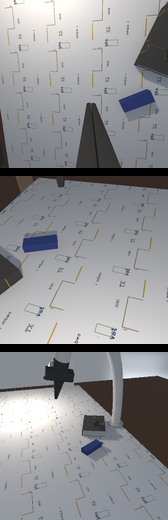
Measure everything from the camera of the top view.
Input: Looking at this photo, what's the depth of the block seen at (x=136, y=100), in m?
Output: about 0.320 m
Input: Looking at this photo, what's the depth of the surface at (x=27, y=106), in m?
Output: about 0.422 m
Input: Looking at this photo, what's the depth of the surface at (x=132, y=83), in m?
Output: about 0.337 m
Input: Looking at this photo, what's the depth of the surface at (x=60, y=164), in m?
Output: about 0.448 m
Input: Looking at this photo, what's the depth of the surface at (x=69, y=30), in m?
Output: about 0.337 m
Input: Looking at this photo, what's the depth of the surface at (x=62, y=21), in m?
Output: about 0.335 m
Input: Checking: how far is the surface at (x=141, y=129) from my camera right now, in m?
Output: about 0.360 m
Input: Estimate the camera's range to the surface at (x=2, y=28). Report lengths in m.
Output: about 0.375 m
